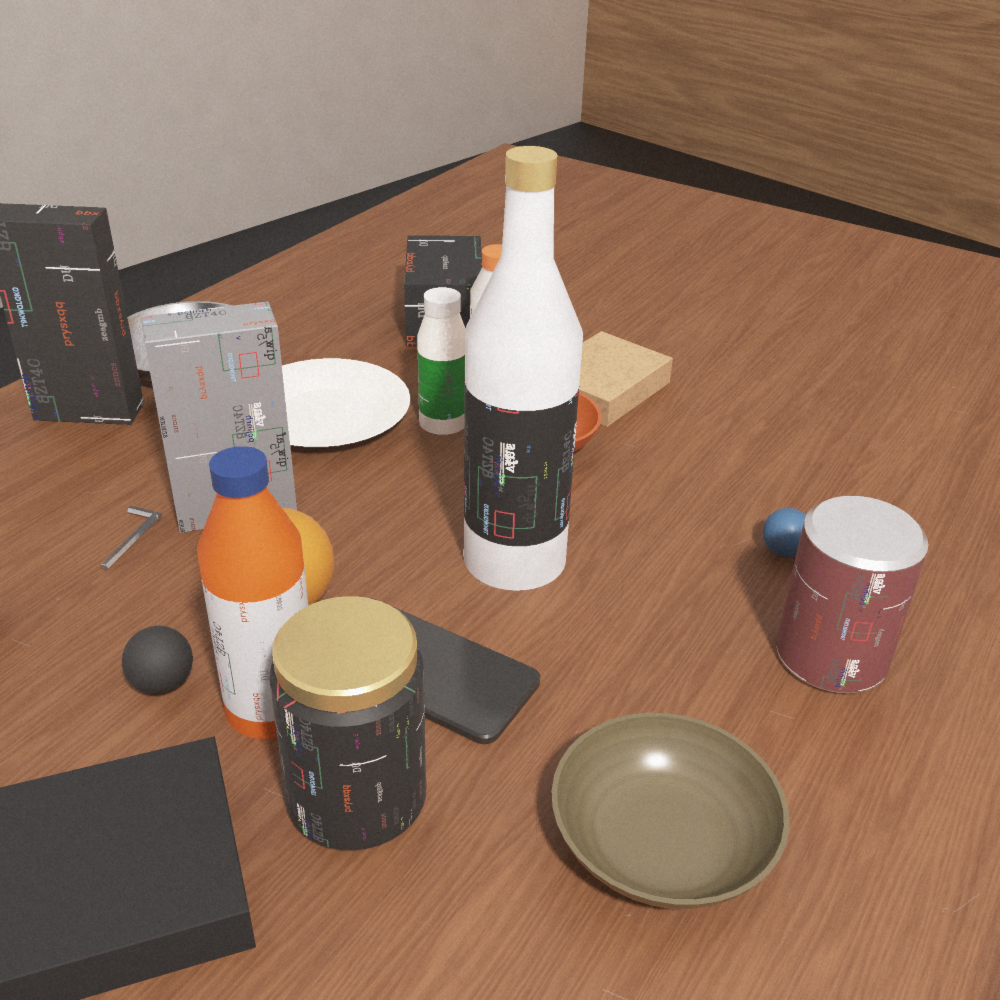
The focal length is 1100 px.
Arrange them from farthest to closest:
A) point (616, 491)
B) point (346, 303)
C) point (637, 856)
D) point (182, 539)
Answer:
point (346, 303) → point (616, 491) → point (182, 539) → point (637, 856)

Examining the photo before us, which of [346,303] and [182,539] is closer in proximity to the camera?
[182,539]

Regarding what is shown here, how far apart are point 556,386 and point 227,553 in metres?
0.232

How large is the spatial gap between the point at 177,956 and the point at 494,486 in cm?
34.3

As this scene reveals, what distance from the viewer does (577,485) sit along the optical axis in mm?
893

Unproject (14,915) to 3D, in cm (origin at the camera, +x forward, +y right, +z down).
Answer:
(53.2, -23.5, 20.1)

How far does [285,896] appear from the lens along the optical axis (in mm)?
581

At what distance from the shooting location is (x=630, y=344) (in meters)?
1.034

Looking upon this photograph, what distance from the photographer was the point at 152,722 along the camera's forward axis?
67.7 cm

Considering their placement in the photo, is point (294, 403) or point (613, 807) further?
point (294, 403)

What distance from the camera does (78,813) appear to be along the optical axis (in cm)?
58.1

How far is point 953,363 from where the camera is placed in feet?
3.533

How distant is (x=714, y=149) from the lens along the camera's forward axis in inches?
168.28

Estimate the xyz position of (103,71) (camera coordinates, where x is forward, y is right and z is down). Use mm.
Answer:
(3067, -1106, -1196)

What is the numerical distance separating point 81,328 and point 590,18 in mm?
4018

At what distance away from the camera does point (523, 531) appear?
2.476ft

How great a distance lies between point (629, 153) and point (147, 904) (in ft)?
13.718

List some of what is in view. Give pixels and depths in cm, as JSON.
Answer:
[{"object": "ball", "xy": [157, 659], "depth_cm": 67.0}, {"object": "box", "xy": [218, 399], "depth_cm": 77.6}]
